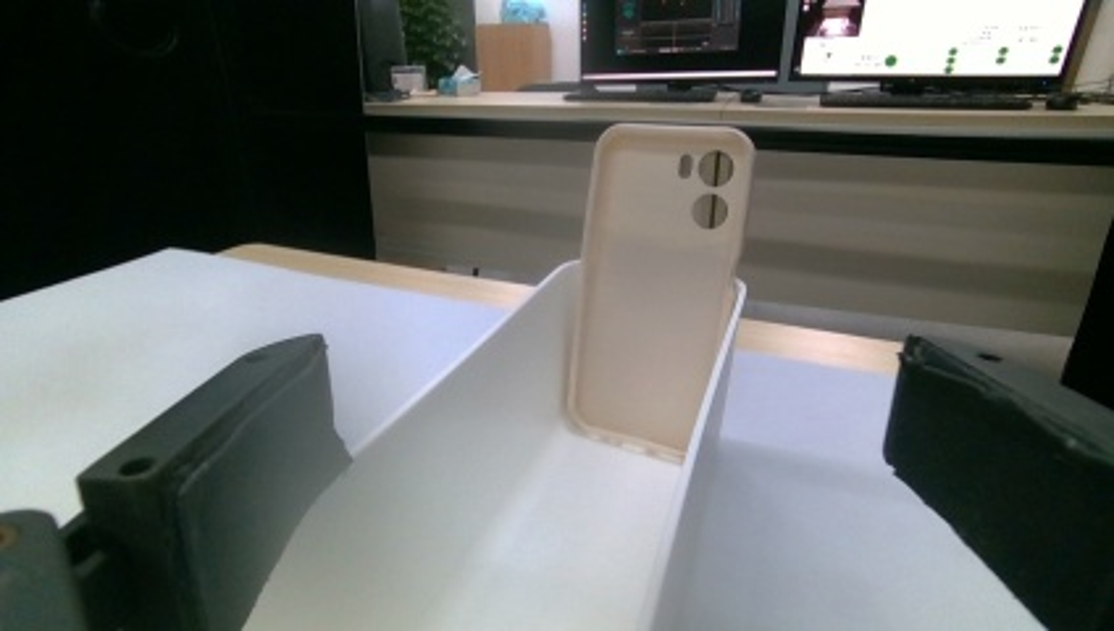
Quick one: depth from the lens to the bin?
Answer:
approx. 26.6 centimetres
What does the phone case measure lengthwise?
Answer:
approx. 16.7 centimetres
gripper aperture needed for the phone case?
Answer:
approx. 7.9 centimetres
